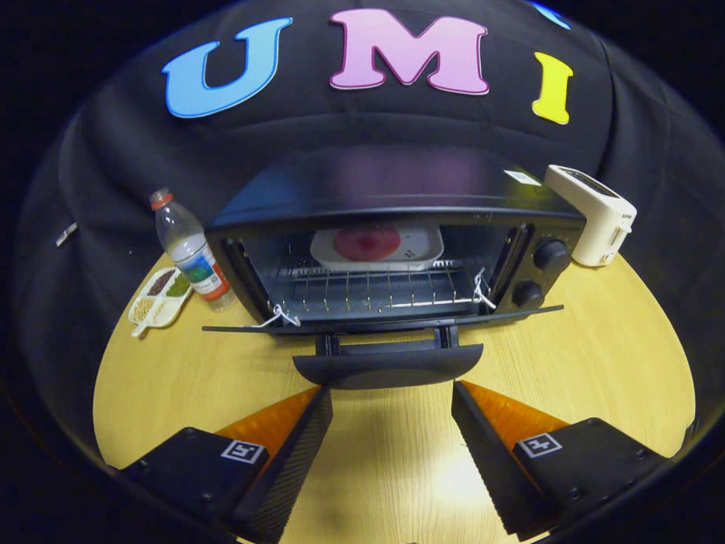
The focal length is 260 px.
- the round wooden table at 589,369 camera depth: 20.7 centimeters
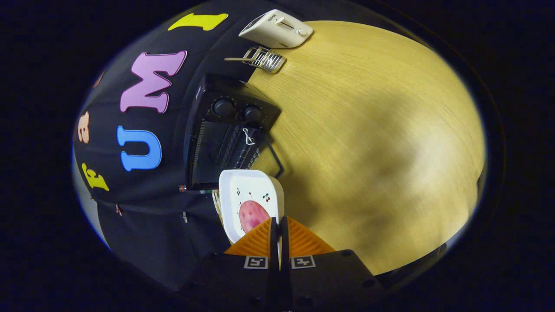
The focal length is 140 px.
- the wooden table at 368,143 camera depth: 19.2 centimeters
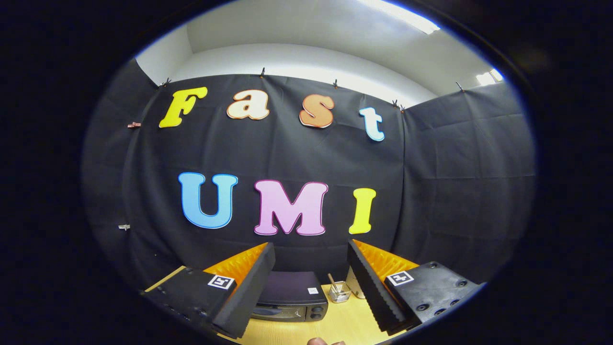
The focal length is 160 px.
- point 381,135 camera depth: 99.1 centimeters
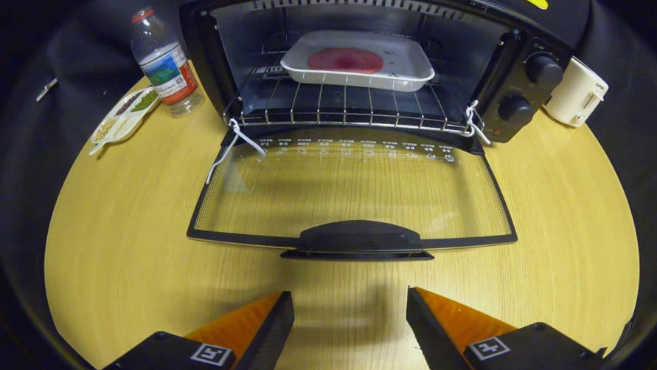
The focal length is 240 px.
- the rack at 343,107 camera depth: 23.4 centimeters
